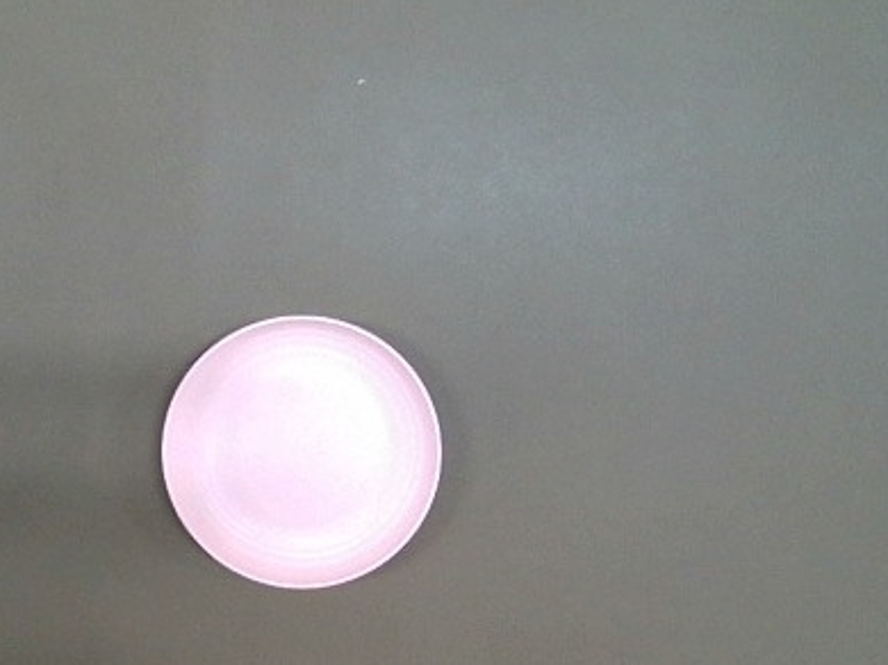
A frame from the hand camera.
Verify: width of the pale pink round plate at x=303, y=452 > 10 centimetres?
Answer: Yep
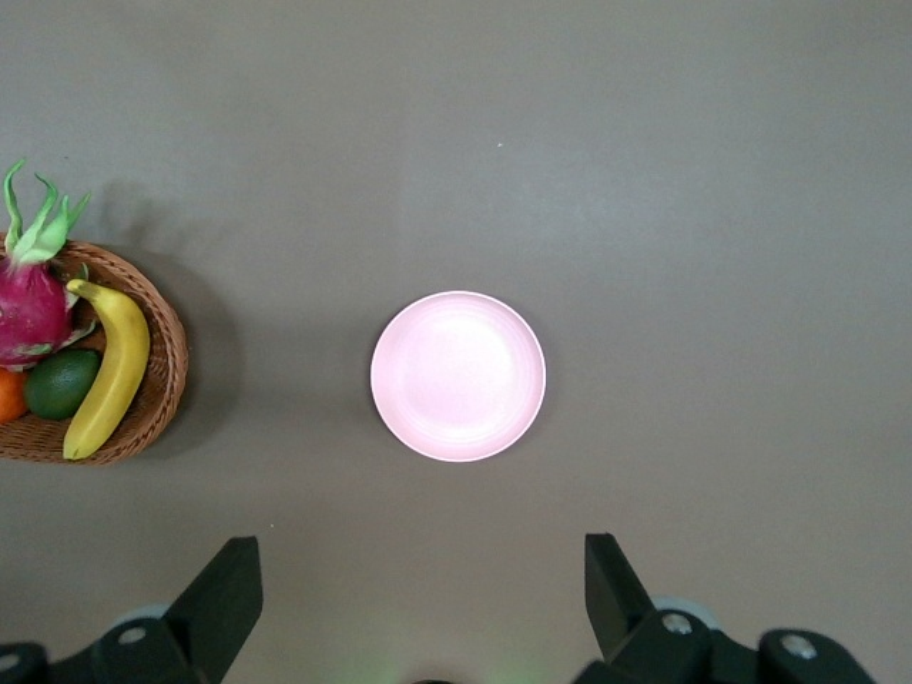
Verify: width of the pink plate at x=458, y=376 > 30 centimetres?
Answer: Nope
